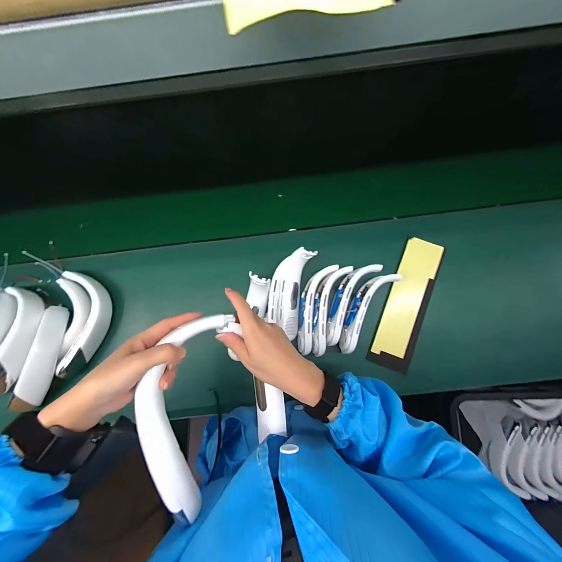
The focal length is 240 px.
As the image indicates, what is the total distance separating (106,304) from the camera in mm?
554

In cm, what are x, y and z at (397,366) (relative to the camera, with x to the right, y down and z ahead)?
(25.6, 18.8, 53.5)

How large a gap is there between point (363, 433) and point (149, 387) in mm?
243

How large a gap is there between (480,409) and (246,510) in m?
0.979

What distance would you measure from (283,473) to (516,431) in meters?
1.033

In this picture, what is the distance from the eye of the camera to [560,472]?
80.2 centimetres

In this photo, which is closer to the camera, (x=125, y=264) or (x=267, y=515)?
(x=267, y=515)

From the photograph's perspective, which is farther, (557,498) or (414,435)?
(557,498)

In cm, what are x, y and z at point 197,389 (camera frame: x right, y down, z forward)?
(-19.0, 24.7, 55.3)

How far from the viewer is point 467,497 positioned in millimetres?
205

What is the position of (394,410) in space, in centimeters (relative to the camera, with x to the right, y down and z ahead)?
(14.0, 16.0, 30.2)

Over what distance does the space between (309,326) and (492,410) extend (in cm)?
81.2

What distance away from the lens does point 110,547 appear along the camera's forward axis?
16.35 inches

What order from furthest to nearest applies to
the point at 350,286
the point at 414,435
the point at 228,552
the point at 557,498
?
the point at 557,498
the point at 350,286
the point at 414,435
the point at 228,552

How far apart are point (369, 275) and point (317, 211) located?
0.204m

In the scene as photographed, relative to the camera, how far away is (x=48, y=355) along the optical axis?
0.496m

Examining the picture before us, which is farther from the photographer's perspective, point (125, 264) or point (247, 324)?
point (125, 264)

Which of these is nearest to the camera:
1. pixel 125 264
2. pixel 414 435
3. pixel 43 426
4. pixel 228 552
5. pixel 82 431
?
pixel 228 552

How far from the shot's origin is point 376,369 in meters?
0.531

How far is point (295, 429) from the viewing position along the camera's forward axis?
0.389 m

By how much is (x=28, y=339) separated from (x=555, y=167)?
4.138 ft

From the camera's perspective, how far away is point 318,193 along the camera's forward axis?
1.982 feet

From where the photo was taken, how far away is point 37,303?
529 mm
